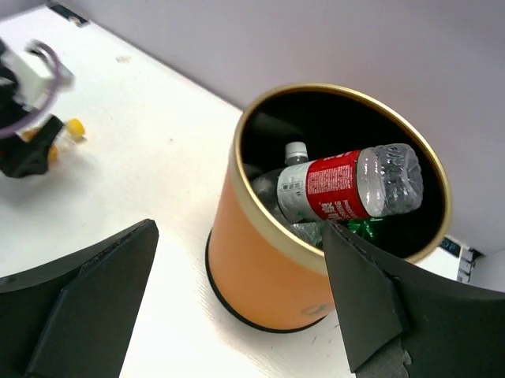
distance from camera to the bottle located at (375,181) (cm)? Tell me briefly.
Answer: The bottle located at (375,181) is at a depth of 26.5cm.
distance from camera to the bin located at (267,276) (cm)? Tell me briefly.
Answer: The bin located at (267,276) is at a depth of 30.8cm.
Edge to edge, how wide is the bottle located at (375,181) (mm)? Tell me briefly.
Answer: The bottle located at (375,181) has a width of 59mm.
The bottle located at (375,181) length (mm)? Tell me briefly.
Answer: In the real world, the longest dimension of the bottle located at (375,181) is about 135mm.
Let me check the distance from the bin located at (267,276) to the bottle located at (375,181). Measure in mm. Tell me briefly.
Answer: The distance separating the bin located at (267,276) and the bottle located at (375,181) is roughly 137mm.
